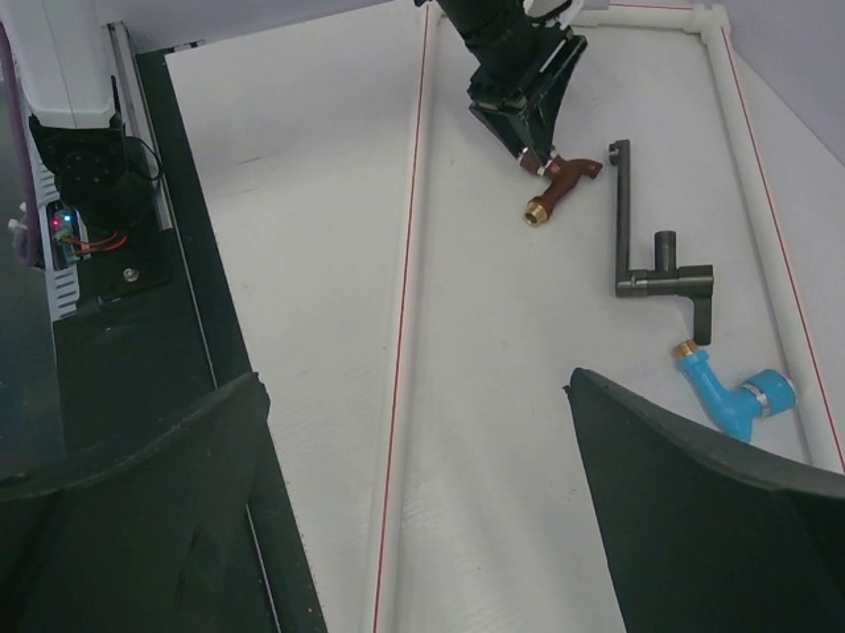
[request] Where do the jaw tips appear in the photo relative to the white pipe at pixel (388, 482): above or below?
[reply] above
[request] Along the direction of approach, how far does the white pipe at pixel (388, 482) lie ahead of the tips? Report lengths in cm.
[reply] 8.8 centimeters
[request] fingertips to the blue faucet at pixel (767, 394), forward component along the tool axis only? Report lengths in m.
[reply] 0.157 meters
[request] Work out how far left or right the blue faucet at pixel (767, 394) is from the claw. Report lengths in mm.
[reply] right 305 millimeters
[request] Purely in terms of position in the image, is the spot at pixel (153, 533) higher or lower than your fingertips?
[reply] lower
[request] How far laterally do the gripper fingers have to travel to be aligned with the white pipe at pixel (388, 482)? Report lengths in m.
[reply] left 0.028 meters
